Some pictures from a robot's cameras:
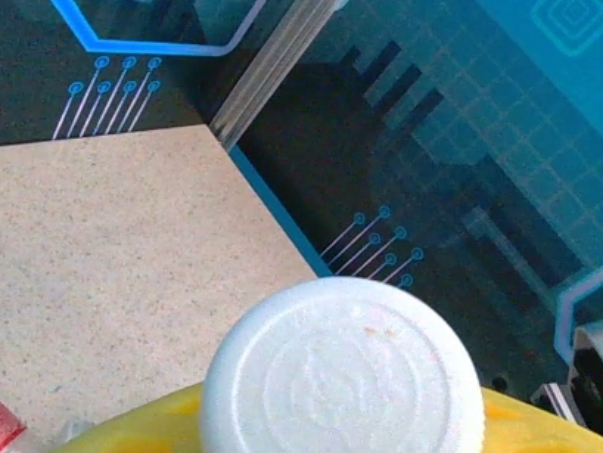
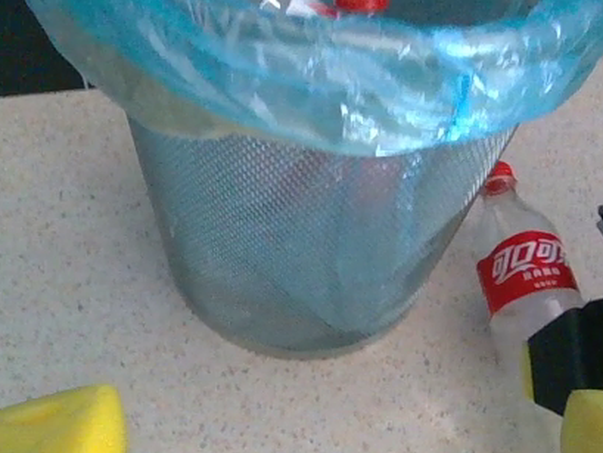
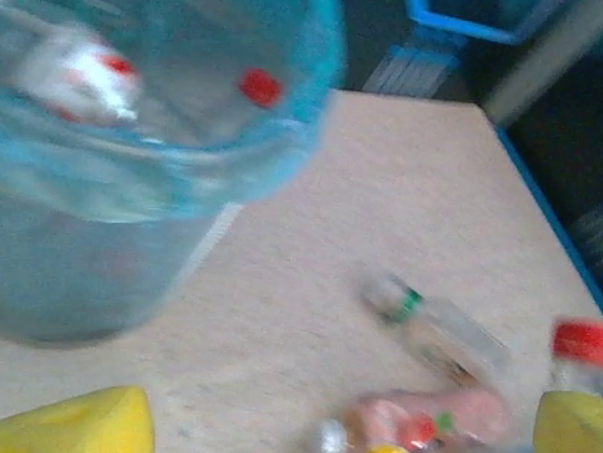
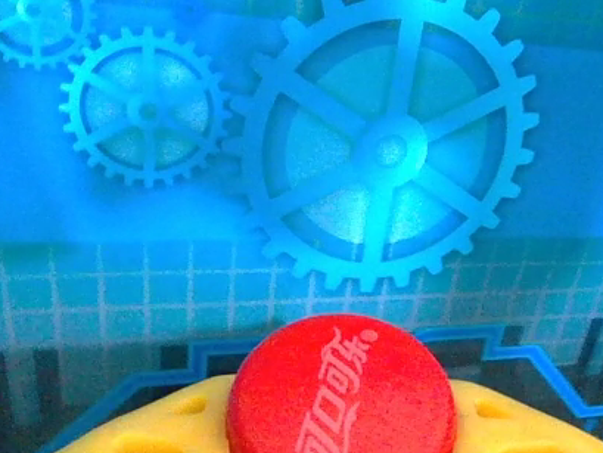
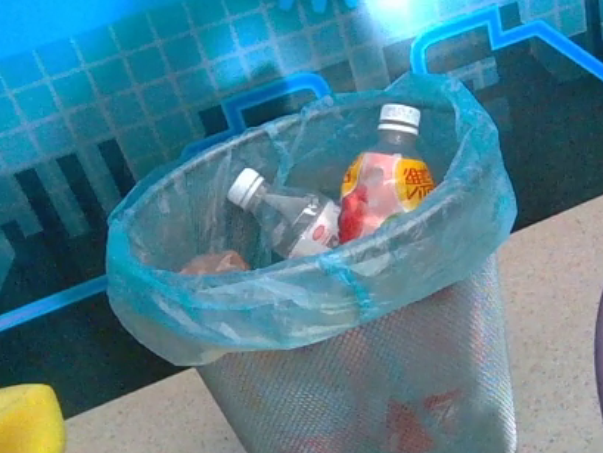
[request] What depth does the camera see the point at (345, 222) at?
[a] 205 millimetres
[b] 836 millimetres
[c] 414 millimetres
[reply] c
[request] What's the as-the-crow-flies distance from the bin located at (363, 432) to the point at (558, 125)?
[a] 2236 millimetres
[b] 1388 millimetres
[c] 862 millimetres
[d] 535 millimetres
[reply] d
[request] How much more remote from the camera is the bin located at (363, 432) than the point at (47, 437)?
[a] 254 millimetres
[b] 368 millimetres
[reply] a
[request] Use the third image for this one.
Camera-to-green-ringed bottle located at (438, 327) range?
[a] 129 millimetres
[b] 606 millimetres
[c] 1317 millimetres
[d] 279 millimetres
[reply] b
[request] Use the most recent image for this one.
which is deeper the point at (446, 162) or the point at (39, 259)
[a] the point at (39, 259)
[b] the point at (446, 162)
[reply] a
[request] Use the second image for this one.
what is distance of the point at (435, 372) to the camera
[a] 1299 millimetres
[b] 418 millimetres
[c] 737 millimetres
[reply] b
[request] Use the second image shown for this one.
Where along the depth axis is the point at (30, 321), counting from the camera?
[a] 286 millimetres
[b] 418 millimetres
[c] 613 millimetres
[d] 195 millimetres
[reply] b
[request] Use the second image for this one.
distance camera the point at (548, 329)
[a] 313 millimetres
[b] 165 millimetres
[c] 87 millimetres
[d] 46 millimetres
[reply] a
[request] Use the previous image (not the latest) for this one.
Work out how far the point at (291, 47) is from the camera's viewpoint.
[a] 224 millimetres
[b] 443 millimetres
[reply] b
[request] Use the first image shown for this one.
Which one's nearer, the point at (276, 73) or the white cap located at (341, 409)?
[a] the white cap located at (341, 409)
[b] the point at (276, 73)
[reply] a
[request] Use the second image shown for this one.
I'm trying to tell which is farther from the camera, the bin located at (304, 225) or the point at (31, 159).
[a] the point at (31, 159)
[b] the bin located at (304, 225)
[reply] a
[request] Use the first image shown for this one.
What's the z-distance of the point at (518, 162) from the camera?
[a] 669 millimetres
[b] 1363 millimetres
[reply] a
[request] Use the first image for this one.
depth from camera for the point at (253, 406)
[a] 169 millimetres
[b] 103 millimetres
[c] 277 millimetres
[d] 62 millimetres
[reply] d
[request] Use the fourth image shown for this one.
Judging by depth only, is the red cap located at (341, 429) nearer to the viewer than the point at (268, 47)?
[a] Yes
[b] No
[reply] a
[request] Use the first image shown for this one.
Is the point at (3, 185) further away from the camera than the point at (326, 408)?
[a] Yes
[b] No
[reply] a
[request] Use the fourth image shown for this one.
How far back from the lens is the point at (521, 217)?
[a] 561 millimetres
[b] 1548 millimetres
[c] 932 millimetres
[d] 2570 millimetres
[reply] a
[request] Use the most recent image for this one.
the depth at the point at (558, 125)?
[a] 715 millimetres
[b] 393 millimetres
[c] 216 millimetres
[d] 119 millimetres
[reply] a
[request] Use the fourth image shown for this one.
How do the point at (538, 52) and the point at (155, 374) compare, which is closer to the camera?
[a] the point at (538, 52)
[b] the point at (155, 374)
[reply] a
